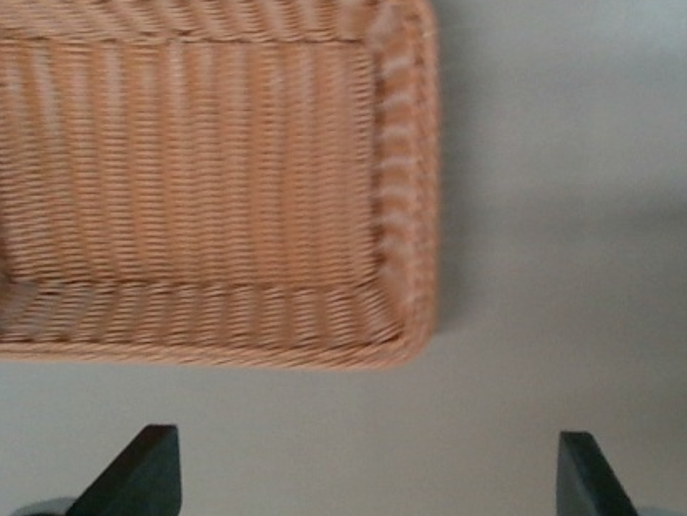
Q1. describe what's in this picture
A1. An empty orange-brown woven basket, partly out of frame, sits on a plain light grey surface with dark gripper fingertips at the bottom edge.

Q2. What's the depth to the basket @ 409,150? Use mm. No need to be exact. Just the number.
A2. 391

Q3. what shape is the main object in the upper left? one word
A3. Rectangular

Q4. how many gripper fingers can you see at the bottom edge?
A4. Two gripper fingers are visible.

